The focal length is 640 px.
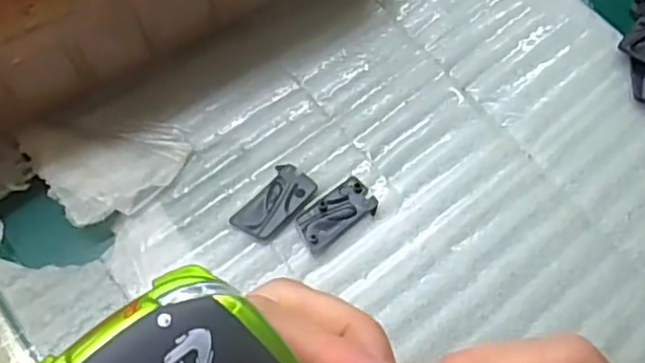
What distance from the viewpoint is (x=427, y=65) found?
11.15 inches

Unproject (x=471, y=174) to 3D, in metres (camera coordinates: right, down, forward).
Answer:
(0.061, -0.003, 0.261)

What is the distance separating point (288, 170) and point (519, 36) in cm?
12.4

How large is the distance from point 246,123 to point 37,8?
0.088 metres

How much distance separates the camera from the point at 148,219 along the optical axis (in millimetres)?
251

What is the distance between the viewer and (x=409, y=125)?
0.887 ft

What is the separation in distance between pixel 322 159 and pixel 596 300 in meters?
0.120

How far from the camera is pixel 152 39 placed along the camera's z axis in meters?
0.263

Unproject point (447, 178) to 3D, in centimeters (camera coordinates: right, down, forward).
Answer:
(5.1, -0.1, 26.0)

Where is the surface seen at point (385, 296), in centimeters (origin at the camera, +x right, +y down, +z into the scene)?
(2.4, 4.3, 23.7)

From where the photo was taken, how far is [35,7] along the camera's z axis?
0.213 meters

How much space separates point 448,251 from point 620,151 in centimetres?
8.8

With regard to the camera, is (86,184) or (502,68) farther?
(502,68)

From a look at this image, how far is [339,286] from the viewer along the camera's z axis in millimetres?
239

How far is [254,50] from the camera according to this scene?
0.285 metres

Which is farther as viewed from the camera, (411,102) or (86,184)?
(411,102)

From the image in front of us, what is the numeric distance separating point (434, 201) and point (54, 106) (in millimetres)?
160

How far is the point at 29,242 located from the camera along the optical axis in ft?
0.812

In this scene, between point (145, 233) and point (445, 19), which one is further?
point (445, 19)

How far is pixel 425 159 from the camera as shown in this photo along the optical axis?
0.264m

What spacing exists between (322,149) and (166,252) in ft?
0.246
